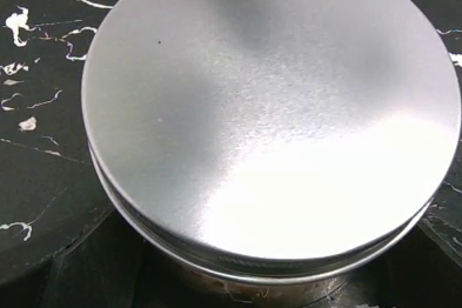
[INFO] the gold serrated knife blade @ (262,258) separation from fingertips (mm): Can't see any gold serrated knife blade.
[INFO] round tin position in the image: (270,106)
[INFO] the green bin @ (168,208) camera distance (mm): Not in frame.
